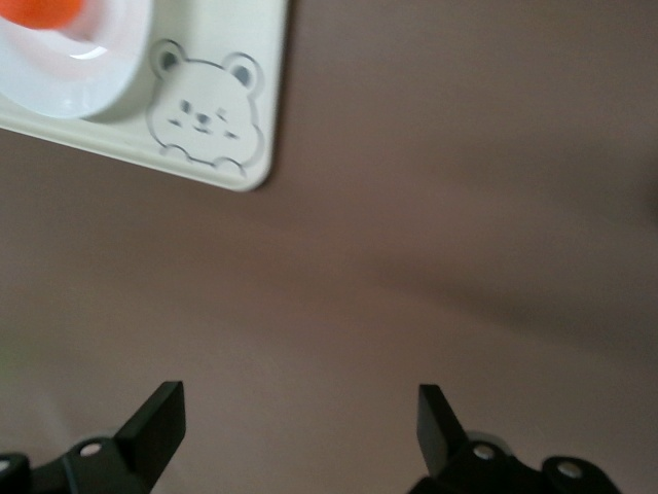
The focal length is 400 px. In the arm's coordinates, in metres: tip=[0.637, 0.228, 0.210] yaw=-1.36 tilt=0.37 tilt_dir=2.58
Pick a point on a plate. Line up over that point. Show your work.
Plate: pixel (69, 72)
Where the gripper would land: (375, 238)
Error right in the image ~ -0.274 m
Error up in the image ~ 0.135 m
Image right, in the arm's axes = (cos(yaw), sin(yaw)) = (cos(-1.36), sin(-1.36)) = (0.209, -0.978)
Image up, in the arm's axes = (-sin(yaw), cos(yaw)) = (0.978, 0.209)
Move = error right * image right + error up * image up = -0.274 * (0.209, -0.978) + 0.135 * (0.978, 0.209) = (0.075, 0.296) m
New position = tip + move = (0.637, 0.228) + (0.075, 0.296) = (0.712, 0.524) m
Distance to move = sqrt(0.075**2 + 0.296**2) = 0.305 m
Lined up before the move (within 0.02 m)? 0.305 >= 0.02, so no
